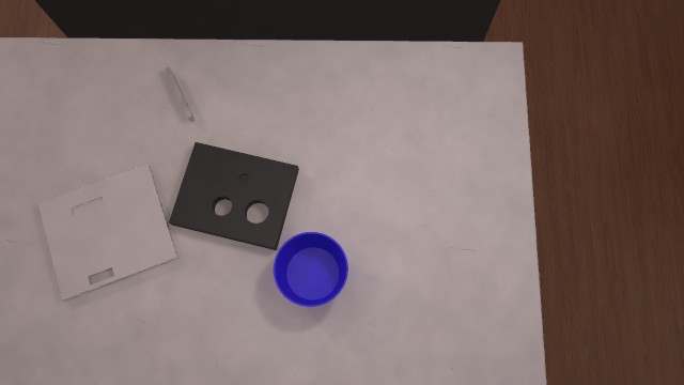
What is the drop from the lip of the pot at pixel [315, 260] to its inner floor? about 2.2in
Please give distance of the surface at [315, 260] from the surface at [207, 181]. about 9.1in
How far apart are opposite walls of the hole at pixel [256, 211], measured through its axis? about 1.6in
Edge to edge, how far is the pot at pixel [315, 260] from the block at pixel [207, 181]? about 0.8in
